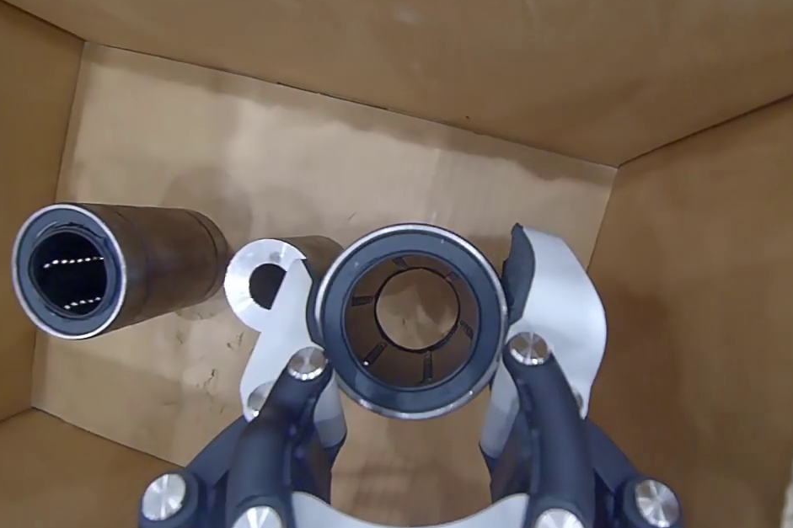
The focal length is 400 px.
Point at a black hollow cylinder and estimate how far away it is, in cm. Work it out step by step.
Pixel: (93, 269)
Endpoints: (120, 205), (120, 327)
Apparent size = 327 - 205 = 122 px
True size: about 4.7 cm
Distance = focal length * true size / apparent size = 400 * 4.7 / 122 = 15.4 cm
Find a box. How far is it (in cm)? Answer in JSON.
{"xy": [270, 35], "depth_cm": 13.3}
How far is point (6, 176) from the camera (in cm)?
18.2
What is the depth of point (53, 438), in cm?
21.0
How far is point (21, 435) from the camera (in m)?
0.20
